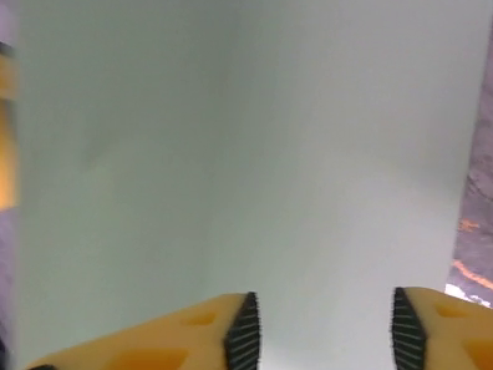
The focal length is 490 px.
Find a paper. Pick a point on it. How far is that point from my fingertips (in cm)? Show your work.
Where the fingertips would meet: pixel (325, 313), depth ≈ 9.3 cm
Paper: pixel (250, 59), depth ≈ 16.2 cm
Forward = object depth - fingertip depth = 16.2 - 9.3 = 6.9 cm
Right of the fingertips ≈ -2.4 cm
Down from the fingertips ≈ -5.9 cm
Distance = √(forward² + right² + down²) = √(6.9² + (-2.4)² + (-5.9)²) = 9.4 cm
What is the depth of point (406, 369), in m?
0.086
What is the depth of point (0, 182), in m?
0.135
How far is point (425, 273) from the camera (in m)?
0.122
